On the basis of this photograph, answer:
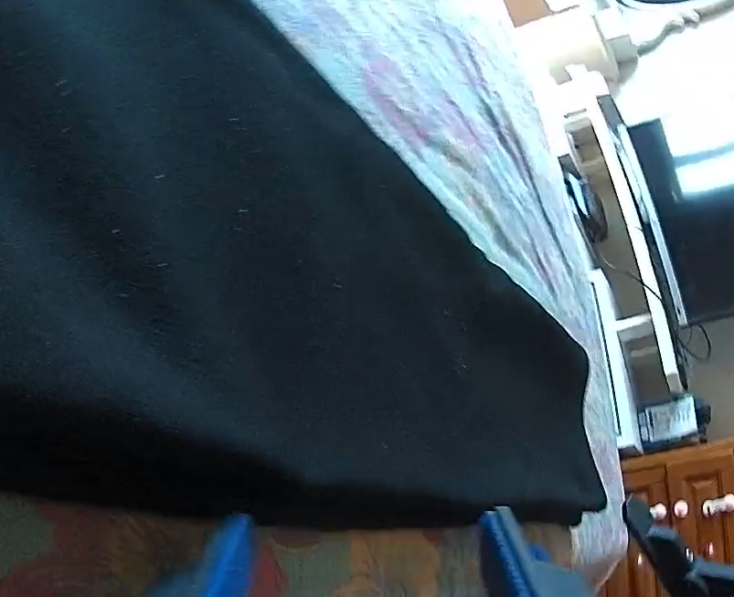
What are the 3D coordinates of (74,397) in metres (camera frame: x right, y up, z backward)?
(-0.054, -0.017, -0.093)

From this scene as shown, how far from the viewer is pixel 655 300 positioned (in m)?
1.522

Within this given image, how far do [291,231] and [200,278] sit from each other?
0.045 metres

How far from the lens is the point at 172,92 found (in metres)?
0.144

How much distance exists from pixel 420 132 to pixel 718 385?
176.8 centimetres

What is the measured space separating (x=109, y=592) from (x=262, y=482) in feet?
0.161

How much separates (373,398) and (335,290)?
3.9 cm

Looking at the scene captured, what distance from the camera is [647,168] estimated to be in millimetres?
1840

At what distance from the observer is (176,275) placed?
0.128 m

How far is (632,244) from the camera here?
1610mm

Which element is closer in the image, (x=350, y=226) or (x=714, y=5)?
(x=350, y=226)

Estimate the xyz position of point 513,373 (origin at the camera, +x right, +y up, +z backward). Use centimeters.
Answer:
(8.6, -4.3, -32.1)

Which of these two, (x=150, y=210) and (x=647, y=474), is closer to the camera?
(x=150, y=210)

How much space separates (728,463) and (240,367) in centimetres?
147.5

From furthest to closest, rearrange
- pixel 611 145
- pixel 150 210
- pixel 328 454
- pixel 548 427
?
1. pixel 611 145
2. pixel 548 427
3. pixel 328 454
4. pixel 150 210

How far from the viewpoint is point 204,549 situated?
0.127 meters

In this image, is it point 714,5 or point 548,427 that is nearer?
point 548,427

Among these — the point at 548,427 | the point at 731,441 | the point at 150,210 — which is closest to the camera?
the point at 150,210

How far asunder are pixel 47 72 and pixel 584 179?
6.706 feet

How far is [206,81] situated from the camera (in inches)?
6.24

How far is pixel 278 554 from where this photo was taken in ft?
0.505

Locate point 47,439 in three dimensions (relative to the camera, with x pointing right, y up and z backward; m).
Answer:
(-0.060, -0.025, -0.091)

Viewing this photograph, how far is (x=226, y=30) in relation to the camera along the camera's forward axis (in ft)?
0.578
